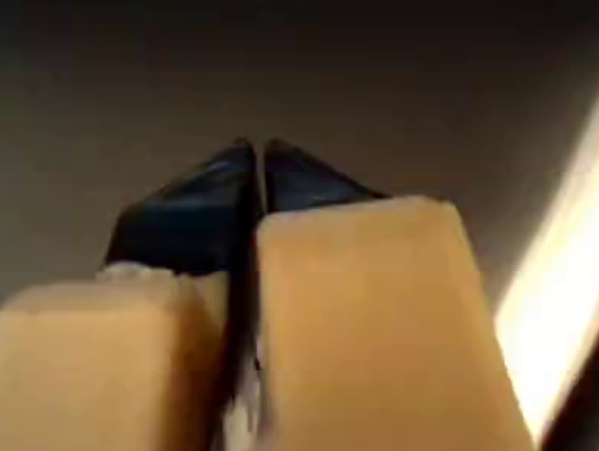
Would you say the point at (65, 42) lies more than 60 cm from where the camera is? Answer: No.
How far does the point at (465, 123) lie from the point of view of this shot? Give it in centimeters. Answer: 36.7
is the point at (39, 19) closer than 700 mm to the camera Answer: Yes.
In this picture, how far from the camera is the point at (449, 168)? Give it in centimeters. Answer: 37.2
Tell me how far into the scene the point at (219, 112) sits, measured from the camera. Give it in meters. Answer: 0.315
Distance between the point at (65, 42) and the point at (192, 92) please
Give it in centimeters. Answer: 4.9
